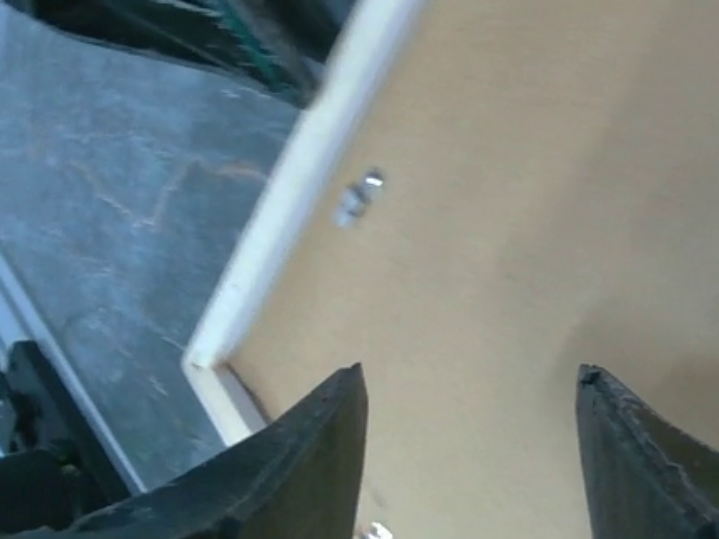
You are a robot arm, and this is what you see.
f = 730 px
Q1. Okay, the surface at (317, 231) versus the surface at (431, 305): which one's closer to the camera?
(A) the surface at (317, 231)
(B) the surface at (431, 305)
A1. B

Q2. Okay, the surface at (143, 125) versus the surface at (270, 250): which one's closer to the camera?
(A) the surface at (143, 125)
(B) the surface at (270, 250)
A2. B

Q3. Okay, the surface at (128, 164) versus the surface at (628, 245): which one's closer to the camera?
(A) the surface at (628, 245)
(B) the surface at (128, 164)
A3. A

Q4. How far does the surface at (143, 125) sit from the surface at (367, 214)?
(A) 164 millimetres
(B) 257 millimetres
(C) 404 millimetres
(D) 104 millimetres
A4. A

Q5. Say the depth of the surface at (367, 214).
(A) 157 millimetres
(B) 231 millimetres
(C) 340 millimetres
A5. B

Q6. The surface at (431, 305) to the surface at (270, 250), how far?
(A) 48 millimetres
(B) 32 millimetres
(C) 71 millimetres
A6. C

